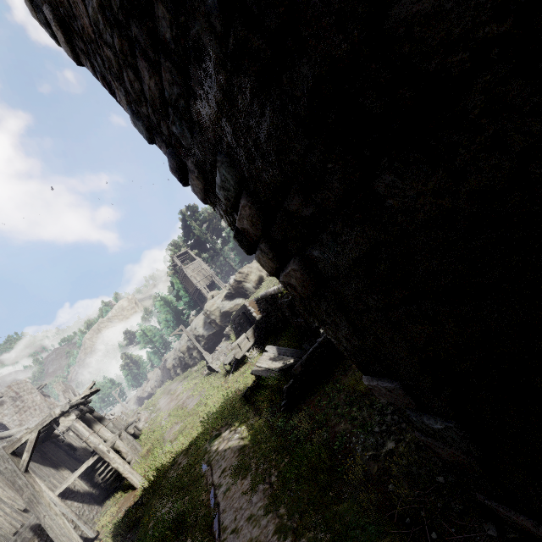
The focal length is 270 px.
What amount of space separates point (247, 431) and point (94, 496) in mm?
10117

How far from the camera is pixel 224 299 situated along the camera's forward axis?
30422 millimetres

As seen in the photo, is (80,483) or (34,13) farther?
(80,483)

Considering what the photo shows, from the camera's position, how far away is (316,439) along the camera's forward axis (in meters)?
6.40

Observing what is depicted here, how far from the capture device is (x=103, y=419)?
620 inches

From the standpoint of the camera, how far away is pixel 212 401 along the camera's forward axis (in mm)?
14188

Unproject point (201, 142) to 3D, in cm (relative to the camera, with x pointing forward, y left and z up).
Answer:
(276, 71, 131)

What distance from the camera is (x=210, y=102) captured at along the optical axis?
2207mm

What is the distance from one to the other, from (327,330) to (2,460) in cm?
953

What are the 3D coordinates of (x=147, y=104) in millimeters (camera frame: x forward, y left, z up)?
(3127, 1422, 1920)

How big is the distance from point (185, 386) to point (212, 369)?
3.30 m

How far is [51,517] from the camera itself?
22.9 feet

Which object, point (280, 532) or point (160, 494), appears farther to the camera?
point (160, 494)

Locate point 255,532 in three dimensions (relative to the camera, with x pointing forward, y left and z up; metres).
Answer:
(5.30, 0.31, -5.11)

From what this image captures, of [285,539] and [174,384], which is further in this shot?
[174,384]

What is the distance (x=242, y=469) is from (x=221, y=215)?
23.3 feet

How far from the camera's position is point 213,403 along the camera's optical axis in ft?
45.9

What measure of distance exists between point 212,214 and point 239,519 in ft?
139

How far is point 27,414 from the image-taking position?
23.4 m

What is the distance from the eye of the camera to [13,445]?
725 centimetres

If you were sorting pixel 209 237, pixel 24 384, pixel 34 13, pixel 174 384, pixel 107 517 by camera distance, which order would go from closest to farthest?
pixel 34 13, pixel 107 517, pixel 24 384, pixel 174 384, pixel 209 237

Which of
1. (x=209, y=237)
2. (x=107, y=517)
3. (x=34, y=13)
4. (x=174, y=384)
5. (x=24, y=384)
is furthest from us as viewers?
(x=209, y=237)

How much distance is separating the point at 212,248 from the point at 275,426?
39.1m
